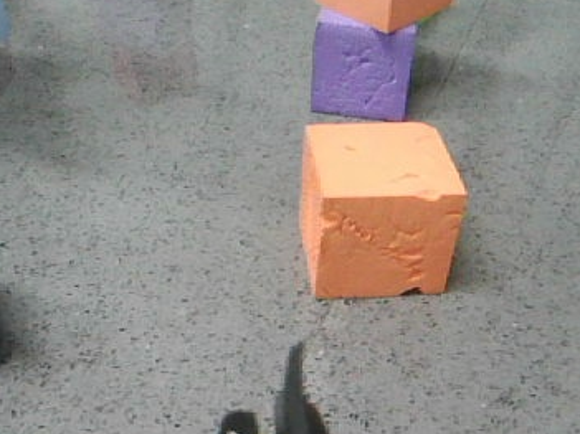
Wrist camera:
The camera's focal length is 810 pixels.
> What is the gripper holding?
Nothing
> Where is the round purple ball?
The purple object is a block, not a ball; it's behind the nearest orange one.
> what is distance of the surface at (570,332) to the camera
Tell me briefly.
Estimated at 0.371 meters.
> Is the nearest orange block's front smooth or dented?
Dented
